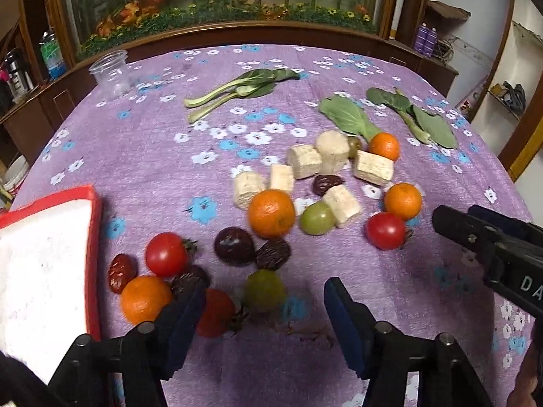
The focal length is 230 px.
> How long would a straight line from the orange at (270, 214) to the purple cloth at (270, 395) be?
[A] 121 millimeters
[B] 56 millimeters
A
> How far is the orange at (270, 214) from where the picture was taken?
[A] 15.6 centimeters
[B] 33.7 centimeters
A
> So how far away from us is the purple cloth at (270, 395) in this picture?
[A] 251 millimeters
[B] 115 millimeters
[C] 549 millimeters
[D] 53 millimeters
B
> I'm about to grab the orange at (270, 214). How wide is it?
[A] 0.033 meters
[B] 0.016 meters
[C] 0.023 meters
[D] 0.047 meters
A
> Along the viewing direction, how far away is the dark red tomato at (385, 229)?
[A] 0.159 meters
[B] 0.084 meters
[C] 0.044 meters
A
